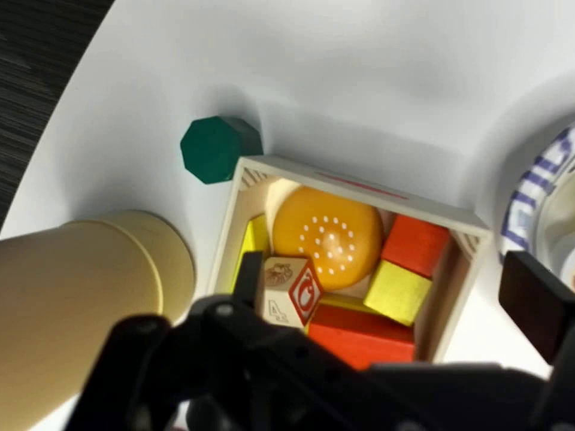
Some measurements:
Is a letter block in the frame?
Yes
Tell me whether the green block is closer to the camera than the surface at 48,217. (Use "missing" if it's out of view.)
Yes
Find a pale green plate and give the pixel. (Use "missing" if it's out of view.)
missing
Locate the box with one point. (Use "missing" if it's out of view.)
438,210
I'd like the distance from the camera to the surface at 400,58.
25.6 centimetres
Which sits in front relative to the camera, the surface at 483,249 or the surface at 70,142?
The surface at 483,249
